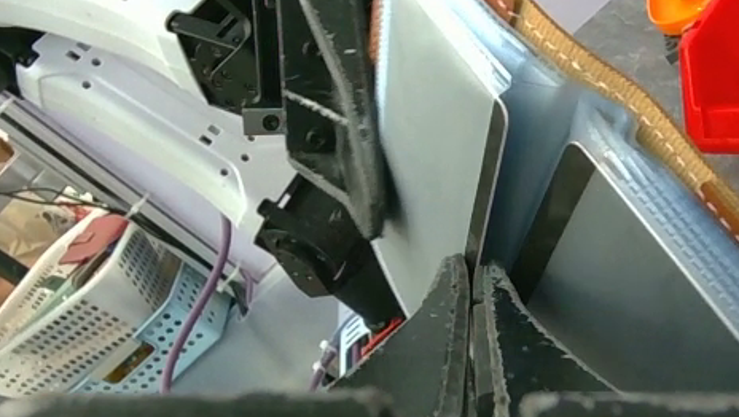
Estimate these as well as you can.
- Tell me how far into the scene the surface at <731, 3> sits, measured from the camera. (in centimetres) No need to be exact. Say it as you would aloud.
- thirty-nine centimetres
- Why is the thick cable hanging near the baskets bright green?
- It isn't green; it's purple.
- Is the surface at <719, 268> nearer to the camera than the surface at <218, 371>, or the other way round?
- the surface at <719, 268>
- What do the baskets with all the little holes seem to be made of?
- They seem to be made of plastic.
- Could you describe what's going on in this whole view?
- Dark gripper fingers reach in from the bottom toward flat grey panels held in clear plastic, with a tan stitched edge alongside. Another black gripper and white machine parts are at the upper left. Perforated baskets sit at the lower left, and bright red and orange containers peek in at the top right.
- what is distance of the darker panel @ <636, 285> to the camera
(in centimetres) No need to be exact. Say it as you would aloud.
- ten centimetres
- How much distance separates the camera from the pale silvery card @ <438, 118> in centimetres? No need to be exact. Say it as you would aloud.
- fifteen centimetres
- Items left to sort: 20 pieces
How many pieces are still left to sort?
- There are 20 pieces left to sort.
